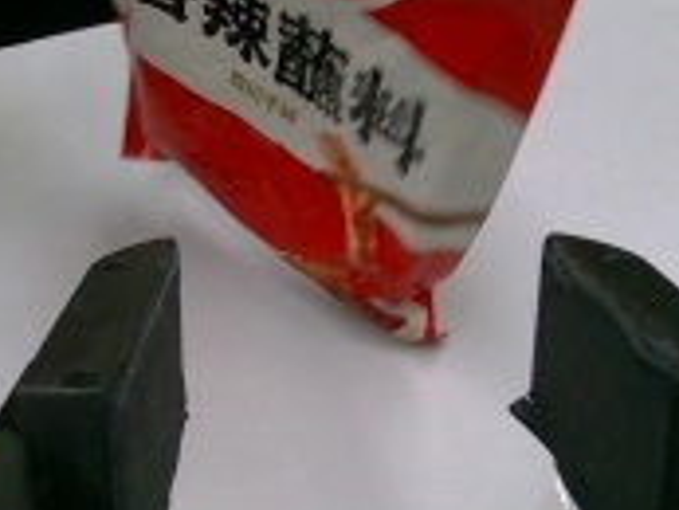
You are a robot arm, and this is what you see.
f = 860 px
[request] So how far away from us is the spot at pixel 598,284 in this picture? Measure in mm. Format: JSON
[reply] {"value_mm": 88}
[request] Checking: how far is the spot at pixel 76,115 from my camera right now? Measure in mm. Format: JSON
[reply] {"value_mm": 396}
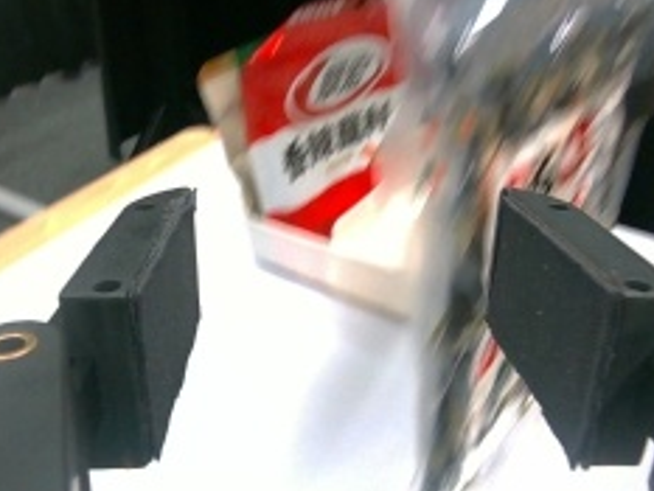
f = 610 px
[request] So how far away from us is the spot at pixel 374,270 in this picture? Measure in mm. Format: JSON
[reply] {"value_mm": 432}
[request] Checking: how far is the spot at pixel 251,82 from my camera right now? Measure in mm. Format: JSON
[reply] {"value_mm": 386}
